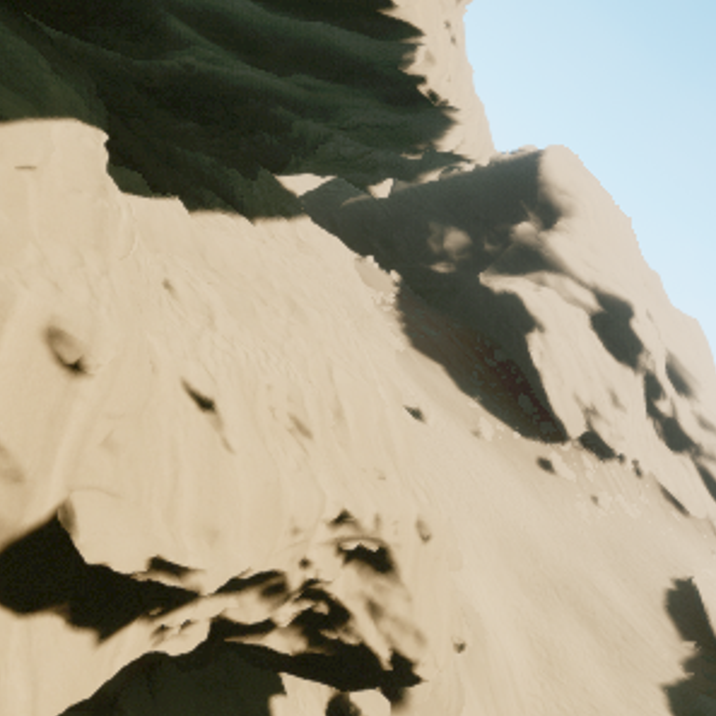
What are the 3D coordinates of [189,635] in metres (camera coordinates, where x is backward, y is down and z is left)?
(-13.55, 4.27, 2.56)

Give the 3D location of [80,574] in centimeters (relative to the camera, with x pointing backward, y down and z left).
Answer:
(-1122, 272, 354)

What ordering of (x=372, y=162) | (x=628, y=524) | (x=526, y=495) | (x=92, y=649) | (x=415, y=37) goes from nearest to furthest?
(x=92, y=649)
(x=415, y=37)
(x=372, y=162)
(x=526, y=495)
(x=628, y=524)

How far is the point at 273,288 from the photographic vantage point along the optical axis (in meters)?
19.4

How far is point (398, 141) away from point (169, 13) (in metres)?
8.73

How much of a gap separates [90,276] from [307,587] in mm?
6958

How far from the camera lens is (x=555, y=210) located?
72.0 metres

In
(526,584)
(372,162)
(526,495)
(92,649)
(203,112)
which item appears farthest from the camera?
(526,495)

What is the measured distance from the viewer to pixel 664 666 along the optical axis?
1528 inches

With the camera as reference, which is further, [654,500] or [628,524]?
[654,500]

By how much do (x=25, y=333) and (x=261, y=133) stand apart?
16.6 meters

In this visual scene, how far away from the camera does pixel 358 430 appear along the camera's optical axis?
17.1 meters

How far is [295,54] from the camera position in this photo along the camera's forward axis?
16.2 meters

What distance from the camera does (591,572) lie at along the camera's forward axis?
4291 centimetres

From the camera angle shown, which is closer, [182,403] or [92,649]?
[92,649]

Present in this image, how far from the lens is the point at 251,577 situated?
14370 mm

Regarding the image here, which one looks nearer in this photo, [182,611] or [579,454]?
[182,611]

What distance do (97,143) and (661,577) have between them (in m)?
44.6

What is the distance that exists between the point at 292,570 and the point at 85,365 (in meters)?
5.69

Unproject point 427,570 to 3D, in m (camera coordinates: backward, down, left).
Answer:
(-17.50, 4.44, -1.64)

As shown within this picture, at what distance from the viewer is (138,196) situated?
18.3 m

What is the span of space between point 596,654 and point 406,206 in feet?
153

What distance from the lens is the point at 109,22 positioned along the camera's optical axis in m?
17.7
